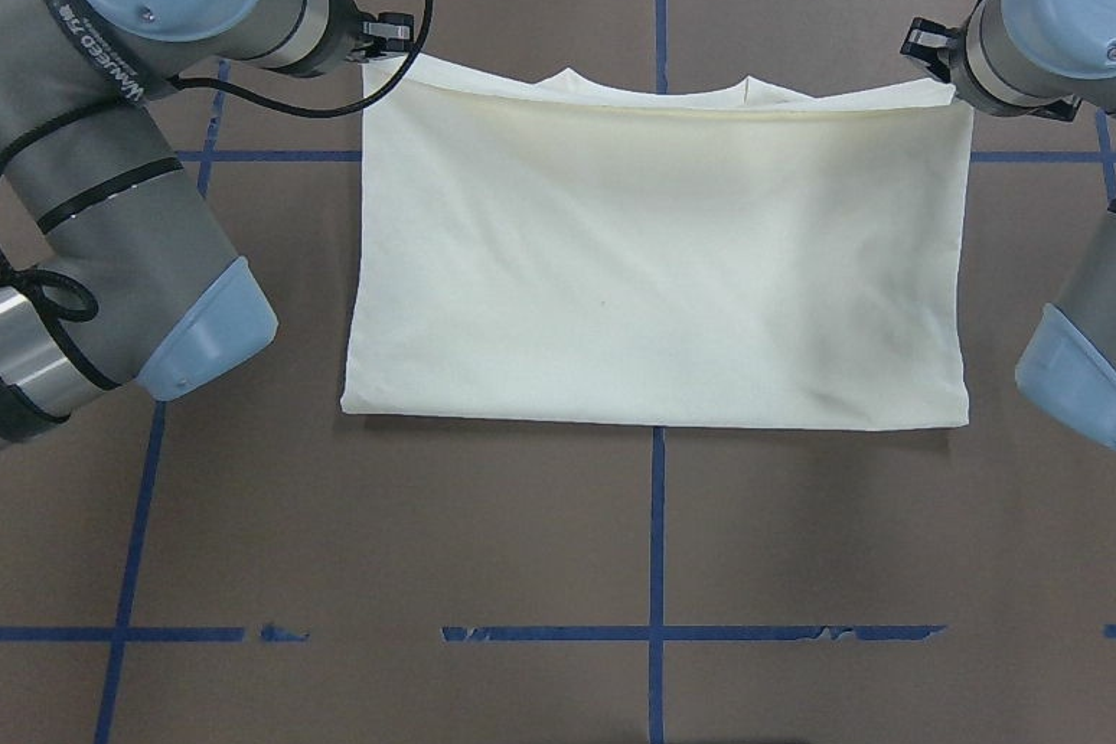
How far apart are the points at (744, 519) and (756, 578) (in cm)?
4.5
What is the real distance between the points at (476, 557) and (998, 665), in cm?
40.2
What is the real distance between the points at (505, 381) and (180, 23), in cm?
39.5
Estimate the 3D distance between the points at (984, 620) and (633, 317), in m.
0.36
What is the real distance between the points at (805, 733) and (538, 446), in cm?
29.3
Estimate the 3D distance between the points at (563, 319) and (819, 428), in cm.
22.6
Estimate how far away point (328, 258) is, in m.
0.86
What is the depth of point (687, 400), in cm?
79.9
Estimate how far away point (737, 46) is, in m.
0.94
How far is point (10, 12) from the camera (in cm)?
47.8
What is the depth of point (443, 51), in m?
0.94
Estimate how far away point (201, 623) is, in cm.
75.8
